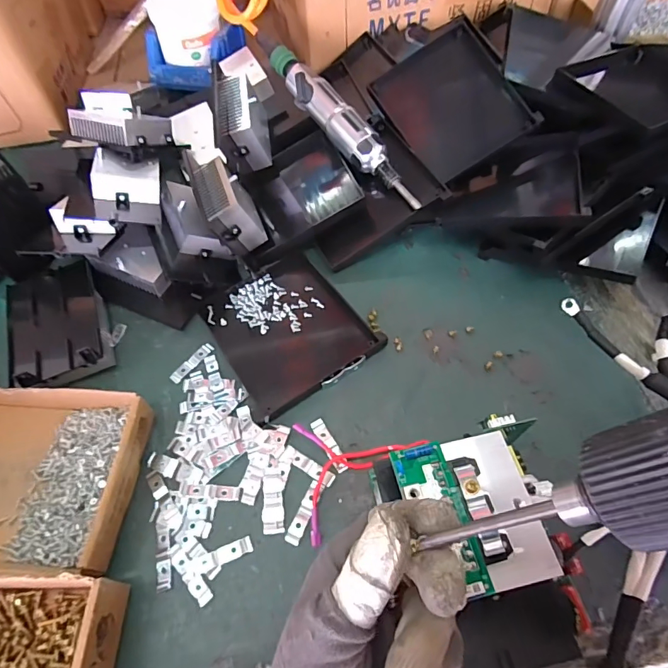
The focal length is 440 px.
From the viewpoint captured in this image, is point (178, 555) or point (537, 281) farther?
point (537, 281)

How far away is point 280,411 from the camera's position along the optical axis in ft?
1.297

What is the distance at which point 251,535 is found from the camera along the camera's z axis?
1.132ft

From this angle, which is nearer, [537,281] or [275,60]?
[537,281]

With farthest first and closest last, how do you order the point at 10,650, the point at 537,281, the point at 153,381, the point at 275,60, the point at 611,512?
the point at 275,60, the point at 537,281, the point at 153,381, the point at 10,650, the point at 611,512

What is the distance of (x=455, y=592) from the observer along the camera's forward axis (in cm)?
16.1

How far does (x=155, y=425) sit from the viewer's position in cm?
39.6

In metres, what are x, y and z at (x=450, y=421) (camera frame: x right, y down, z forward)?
(0.103, 0.078, 0.391)

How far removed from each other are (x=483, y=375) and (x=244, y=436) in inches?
8.86

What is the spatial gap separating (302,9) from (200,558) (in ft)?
2.081

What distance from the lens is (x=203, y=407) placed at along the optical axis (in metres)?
0.401

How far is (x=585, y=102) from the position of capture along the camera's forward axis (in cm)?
49.9

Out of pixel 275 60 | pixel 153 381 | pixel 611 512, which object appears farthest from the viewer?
pixel 275 60

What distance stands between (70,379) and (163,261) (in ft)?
0.472

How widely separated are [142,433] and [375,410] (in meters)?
0.203

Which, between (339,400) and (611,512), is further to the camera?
(339,400)

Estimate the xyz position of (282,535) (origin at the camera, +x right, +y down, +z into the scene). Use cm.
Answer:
(-4.0, 15.7, 34.4)

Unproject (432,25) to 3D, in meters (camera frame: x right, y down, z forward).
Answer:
(0.134, -0.419, 0.603)

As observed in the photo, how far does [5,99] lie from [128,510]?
21.35 inches

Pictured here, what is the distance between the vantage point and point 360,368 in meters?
0.417

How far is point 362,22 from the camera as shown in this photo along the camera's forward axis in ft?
1.895

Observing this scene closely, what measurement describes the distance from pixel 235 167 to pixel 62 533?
14.87 inches

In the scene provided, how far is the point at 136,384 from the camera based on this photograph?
0.419 m
